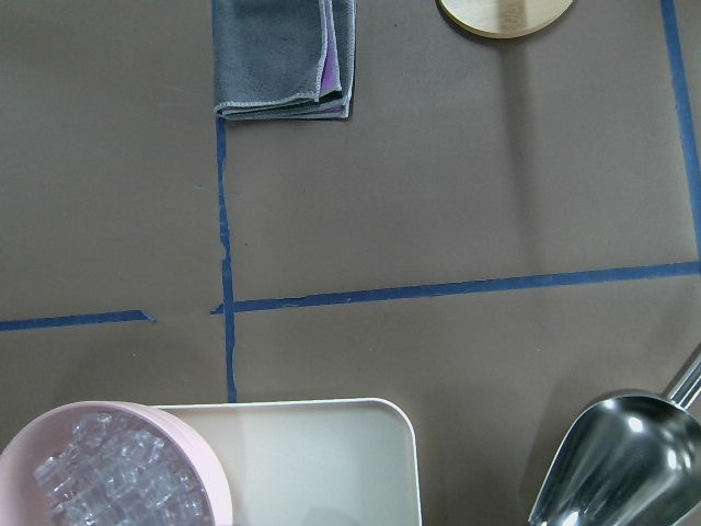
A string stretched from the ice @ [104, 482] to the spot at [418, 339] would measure 284mm.
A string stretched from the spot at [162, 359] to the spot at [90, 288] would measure 107mm.
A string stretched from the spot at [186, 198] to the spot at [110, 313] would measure 137mm.
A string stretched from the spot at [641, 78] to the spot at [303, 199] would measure 304mm.
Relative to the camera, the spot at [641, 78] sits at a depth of 419mm.
